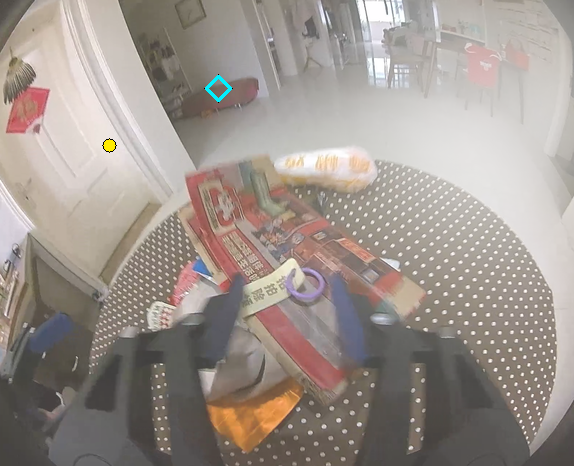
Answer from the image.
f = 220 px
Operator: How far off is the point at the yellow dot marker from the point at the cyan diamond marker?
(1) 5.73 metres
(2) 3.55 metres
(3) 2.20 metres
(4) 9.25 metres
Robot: (3)
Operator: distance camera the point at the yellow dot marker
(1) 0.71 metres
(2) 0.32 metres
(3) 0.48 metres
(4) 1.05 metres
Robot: (4)
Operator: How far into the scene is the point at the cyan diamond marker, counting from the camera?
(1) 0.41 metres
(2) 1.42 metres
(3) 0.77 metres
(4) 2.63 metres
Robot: (4)
